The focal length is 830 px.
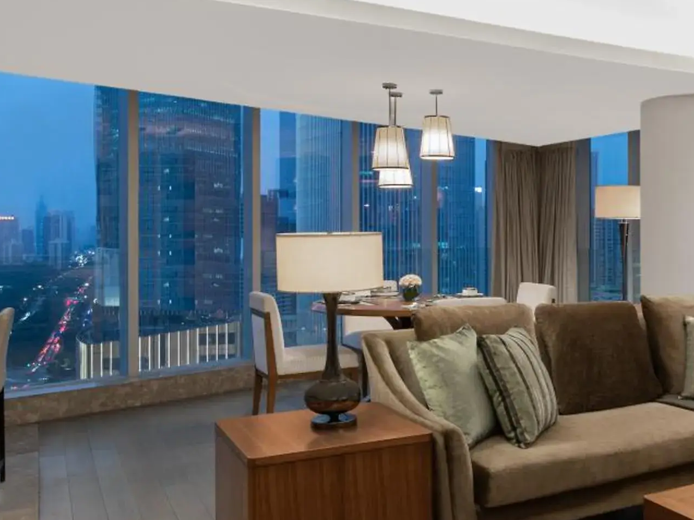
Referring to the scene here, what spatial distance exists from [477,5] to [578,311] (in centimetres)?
169

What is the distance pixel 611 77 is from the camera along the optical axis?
16.5ft

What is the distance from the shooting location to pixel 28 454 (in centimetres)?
514

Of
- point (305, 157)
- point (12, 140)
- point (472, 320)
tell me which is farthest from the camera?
point (305, 157)

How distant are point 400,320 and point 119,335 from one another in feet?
7.15

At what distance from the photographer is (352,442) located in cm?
284

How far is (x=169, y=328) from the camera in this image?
692 centimetres

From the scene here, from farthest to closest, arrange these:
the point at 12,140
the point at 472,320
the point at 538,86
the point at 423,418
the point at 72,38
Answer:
1. the point at 12,140
2. the point at 538,86
3. the point at 72,38
4. the point at 472,320
5. the point at 423,418

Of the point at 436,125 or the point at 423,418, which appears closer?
the point at 423,418

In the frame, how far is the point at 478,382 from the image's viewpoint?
3.29m

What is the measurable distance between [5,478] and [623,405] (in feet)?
10.6

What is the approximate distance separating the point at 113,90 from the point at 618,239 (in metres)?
4.68

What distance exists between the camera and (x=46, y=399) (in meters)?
6.11

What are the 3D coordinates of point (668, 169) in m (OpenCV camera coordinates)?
(2.24, -0.63, 5.56)

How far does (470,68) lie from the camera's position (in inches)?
192

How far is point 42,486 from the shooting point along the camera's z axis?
4490 millimetres

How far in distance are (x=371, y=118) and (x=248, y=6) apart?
312 cm

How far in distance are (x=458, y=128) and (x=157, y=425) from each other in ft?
11.7

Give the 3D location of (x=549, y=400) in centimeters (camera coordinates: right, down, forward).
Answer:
(85, 59, 334)

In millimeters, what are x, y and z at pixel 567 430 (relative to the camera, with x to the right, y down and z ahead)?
(926, 715, 3339)

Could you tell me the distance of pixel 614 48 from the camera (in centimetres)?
463

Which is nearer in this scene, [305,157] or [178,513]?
[178,513]

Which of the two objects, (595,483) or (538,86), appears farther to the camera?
(538,86)
